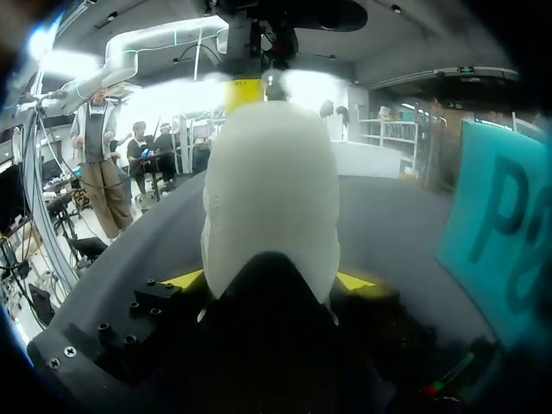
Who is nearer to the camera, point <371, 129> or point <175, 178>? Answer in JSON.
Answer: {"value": "point <175, 178>"}
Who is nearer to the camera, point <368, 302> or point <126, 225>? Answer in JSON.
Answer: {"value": "point <368, 302>"}
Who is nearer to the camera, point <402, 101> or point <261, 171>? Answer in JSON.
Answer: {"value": "point <261, 171>"}
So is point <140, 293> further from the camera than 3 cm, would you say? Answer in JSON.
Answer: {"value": true}
